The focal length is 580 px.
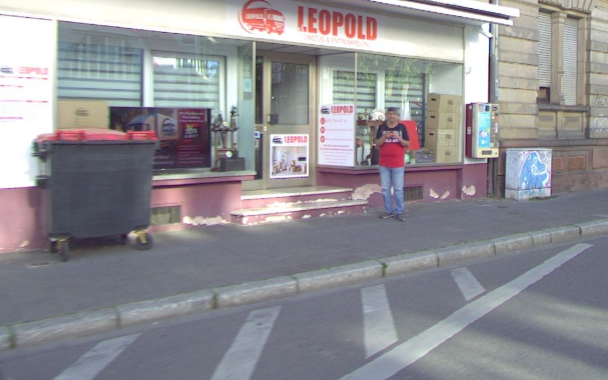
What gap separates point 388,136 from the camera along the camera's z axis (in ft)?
29.4

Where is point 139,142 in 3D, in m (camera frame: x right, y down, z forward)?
(-1.87, -0.52, 6.58)

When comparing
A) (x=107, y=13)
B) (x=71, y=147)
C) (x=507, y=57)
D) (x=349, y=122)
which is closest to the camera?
(x=71, y=147)

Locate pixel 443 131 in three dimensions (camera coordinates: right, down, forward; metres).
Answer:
(2.61, -1.06, 10.64)

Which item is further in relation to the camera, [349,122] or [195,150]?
[349,122]

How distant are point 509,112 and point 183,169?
701 cm

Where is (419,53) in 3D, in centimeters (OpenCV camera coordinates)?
(205, -234, 1001)

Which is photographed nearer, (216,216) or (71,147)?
(71,147)

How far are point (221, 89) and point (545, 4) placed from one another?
26.6 ft

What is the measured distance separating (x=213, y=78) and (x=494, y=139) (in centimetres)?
551

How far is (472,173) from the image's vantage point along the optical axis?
11161 mm

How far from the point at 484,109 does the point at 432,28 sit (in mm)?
1821

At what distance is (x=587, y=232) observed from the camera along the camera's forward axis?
8.82m

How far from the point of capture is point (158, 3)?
7333 mm

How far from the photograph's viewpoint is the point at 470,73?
10908 millimetres

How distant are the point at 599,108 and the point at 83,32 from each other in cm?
1177

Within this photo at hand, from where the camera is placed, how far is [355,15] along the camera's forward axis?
913cm

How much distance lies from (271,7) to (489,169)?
5.65 m

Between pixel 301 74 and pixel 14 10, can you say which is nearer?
pixel 14 10

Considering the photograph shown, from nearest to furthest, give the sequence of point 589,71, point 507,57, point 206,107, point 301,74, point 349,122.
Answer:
point 206,107, point 349,122, point 301,74, point 507,57, point 589,71

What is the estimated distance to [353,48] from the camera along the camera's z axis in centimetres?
934

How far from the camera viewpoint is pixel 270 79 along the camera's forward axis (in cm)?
938

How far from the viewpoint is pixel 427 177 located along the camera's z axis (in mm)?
10624
